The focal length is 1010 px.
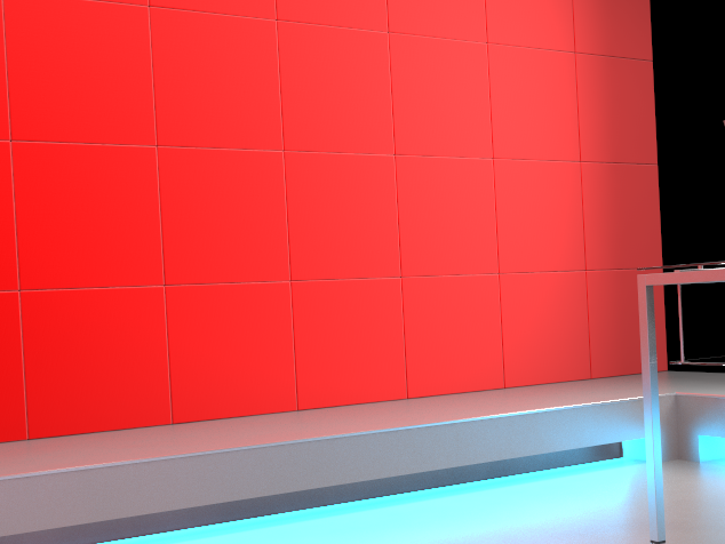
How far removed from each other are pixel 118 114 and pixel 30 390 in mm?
1003

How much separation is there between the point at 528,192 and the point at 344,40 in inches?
42.3

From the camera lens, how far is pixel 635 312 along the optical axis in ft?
15.7

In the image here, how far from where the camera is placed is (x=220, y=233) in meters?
3.77

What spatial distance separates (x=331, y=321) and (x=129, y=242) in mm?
846

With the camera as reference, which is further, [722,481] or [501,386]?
[501,386]

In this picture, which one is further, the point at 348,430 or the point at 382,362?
the point at 382,362

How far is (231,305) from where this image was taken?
3774 millimetres

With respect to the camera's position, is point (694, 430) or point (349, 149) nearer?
point (694, 430)

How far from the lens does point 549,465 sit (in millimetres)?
3716

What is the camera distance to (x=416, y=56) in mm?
4246

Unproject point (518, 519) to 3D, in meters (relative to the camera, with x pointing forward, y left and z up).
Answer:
(2.89, -0.45, -0.71)

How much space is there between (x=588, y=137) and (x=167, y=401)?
7.58 ft

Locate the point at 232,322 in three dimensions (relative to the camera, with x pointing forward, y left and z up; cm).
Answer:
(377, 48, -19)

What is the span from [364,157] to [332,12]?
0.58m

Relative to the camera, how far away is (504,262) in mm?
4417

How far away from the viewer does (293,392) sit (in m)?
3.88

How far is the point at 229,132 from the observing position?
3.81 meters

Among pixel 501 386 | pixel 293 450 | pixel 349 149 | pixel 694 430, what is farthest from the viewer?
pixel 501 386

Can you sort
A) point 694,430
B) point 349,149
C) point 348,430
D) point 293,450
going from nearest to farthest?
1. point 293,450
2. point 348,430
3. point 694,430
4. point 349,149

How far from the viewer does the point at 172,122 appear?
12.1 ft

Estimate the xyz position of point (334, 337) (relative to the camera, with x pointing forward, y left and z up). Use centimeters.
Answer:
(398, 11, -26)

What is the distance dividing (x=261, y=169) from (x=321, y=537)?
1.58 meters
